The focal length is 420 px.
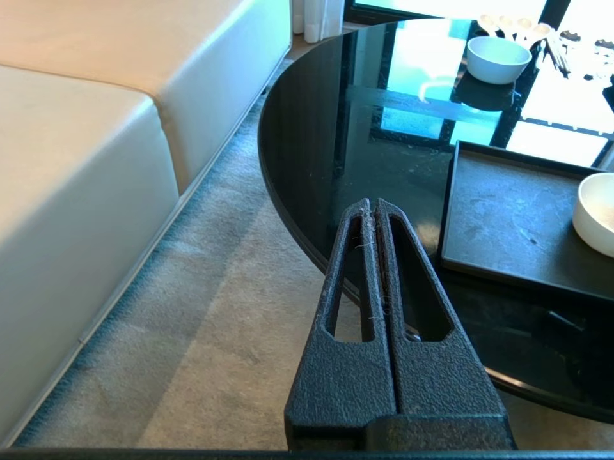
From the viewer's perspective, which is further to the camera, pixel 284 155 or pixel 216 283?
pixel 216 283

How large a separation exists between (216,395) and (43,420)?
1.008 feet

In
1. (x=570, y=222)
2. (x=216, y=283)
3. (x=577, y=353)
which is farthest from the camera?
(x=216, y=283)

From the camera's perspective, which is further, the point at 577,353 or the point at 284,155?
the point at 284,155

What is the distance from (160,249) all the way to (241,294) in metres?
0.258

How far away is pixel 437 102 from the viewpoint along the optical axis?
2.411 feet

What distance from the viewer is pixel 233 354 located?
869mm

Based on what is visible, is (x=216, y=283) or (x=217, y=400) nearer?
(x=217, y=400)

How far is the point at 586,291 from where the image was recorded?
0.447 m

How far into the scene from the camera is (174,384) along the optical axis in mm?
825

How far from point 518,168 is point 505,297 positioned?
0.242m

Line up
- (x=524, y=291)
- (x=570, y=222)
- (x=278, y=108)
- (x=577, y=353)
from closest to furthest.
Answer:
(x=577, y=353) → (x=524, y=291) → (x=570, y=222) → (x=278, y=108)

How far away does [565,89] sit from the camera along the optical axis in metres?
0.789

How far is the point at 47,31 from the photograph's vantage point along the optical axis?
36.73 inches

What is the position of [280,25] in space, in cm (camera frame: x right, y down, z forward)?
(-8.4, -65.7, 135.4)

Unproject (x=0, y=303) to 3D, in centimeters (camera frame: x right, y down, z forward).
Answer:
(-38.6, 9.3, 54.8)

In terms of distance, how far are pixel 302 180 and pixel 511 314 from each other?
0.310 meters

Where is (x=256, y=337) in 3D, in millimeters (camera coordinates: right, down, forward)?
(-106, 230, 893)

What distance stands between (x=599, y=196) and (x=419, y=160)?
244 millimetres

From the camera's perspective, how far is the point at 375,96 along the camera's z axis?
737 mm

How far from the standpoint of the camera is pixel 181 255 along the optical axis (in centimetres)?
105.5

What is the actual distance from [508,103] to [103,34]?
847 millimetres

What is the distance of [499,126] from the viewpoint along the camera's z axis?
690 mm
